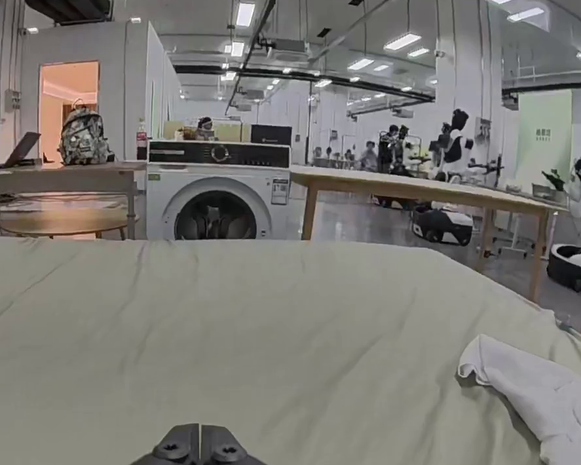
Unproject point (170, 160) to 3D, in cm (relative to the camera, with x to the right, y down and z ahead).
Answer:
(-47.5, -29.8, 144.1)

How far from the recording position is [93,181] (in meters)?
1.515

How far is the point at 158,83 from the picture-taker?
6.950 meters

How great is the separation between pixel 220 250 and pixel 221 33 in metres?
8.301

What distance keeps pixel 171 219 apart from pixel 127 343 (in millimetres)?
1129

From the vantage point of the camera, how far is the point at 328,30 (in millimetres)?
8326

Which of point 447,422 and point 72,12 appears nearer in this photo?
point 447,422

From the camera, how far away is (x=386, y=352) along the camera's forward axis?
1.624 ft

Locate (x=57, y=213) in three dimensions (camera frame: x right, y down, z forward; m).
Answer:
(-1.203, -0.119, 1.679)

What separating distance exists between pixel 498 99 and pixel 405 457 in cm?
754.0

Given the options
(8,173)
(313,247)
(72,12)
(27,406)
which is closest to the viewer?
(27,406)

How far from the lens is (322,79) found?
311.86 inches

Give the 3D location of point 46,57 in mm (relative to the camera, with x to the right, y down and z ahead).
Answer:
(-4164, -3331, 5255)

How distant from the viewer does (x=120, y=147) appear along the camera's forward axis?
5.959m

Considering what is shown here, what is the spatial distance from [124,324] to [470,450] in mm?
465

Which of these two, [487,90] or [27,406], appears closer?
[27,406]

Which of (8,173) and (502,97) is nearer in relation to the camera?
(8,173)

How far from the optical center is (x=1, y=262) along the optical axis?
64.1cm

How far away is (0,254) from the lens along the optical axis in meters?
0.696

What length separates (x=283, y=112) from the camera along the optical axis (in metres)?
8.142

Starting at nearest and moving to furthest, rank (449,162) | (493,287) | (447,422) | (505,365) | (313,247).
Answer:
(447,422) → (505,365) → (493,287) → (313,247) → (449,162)

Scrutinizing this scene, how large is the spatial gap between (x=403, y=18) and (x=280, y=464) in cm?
938.3

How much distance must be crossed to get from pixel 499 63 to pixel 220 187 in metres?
6.976
